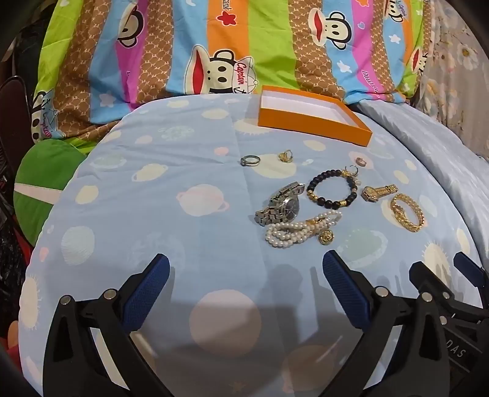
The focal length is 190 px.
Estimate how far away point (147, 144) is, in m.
0.24
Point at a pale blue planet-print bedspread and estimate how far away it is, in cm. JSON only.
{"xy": [245, 317], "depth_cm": 10.5}
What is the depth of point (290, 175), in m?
0.21
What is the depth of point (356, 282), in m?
0.07
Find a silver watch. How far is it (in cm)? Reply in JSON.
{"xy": [282, 208], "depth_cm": 15.4}
